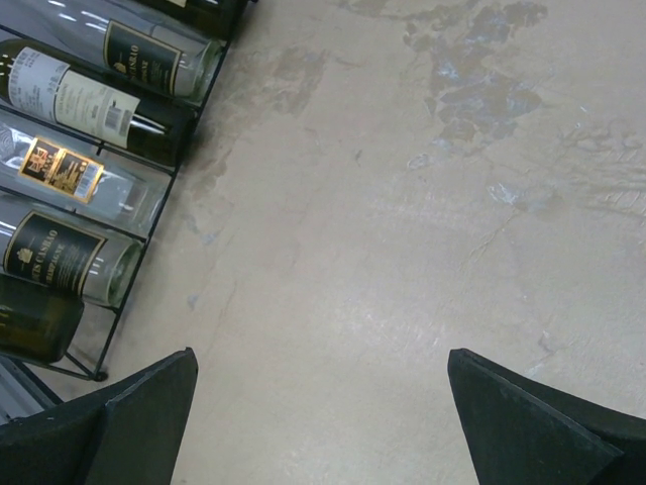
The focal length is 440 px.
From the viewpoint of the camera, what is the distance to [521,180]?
33.1 cm

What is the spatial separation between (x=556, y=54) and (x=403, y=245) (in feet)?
0.637

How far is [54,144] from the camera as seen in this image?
468mm

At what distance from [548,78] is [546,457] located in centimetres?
33.9

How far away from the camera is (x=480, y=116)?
363 millimetres

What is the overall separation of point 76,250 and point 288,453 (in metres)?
0.300

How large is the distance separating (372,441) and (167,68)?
43.2cm

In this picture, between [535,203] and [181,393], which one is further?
[535,203]

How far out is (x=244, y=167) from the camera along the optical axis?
492 mm

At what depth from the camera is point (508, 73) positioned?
0.361m

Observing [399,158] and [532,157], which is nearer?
[532,157]

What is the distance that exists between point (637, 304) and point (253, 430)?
0.315m

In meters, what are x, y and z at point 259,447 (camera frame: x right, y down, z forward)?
(-0.056, 0.180, 0.382)

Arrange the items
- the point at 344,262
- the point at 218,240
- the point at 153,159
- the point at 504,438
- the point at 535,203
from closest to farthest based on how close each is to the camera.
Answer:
the point at 504,438
the point at 535,203
the point at 344,262
the point at 218,240
the point at 153,159

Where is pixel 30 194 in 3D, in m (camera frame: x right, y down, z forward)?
(-0.316, -0.052, 0.473)

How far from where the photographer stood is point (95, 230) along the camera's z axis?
480 millimetres

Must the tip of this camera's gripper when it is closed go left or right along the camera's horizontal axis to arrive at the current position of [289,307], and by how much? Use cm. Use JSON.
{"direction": "left", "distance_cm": 3.1}

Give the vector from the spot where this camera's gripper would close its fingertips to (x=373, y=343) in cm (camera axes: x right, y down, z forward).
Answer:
(4.2, 4.4, 21.0)

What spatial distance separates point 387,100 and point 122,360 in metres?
0.409

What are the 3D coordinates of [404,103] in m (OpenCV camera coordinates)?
(0.075, -0.128, 0.406)

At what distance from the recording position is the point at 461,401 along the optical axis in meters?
0.132

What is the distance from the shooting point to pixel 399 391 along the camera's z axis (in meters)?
0.333

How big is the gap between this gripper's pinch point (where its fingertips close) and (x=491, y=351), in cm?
20.6

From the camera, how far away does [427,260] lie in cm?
35.2

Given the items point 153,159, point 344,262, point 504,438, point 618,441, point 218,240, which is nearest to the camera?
point 618,441

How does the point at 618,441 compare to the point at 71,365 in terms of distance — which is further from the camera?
the point at 71,365

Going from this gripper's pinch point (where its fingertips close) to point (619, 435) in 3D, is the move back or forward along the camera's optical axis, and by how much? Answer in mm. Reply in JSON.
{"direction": "back", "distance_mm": 81}
